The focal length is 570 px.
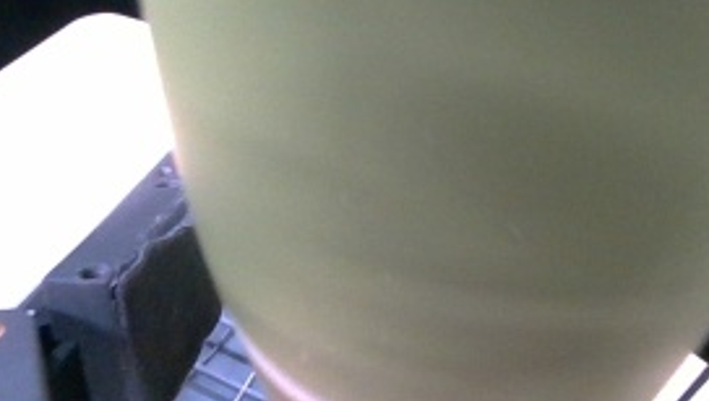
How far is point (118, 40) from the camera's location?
1.475 ft

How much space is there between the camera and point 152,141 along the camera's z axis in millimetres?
367

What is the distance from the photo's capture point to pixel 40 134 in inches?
15.10

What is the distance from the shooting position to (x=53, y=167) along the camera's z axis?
1.184 feet

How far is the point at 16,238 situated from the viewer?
32.6cm

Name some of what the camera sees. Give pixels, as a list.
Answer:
- green bottle [493, 149]

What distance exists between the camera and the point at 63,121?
1.281 ft

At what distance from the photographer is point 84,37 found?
0.456 metres

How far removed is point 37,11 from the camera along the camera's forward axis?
1101 mm
